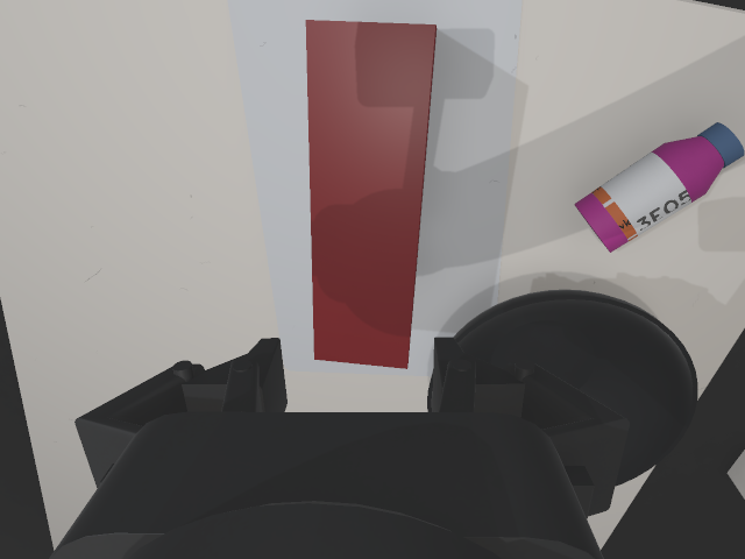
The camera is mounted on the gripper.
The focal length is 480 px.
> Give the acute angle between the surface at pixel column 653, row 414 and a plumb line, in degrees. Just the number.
36
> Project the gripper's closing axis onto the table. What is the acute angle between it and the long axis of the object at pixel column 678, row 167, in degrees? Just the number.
40
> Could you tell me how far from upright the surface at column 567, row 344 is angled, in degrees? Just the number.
90
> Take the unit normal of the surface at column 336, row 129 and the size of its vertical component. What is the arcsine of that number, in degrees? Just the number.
90
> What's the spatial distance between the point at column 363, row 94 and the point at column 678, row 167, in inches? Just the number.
9.3
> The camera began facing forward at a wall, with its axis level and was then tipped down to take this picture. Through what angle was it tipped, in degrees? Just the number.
62
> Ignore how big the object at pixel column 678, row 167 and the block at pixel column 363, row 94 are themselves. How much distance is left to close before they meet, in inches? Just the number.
4.7
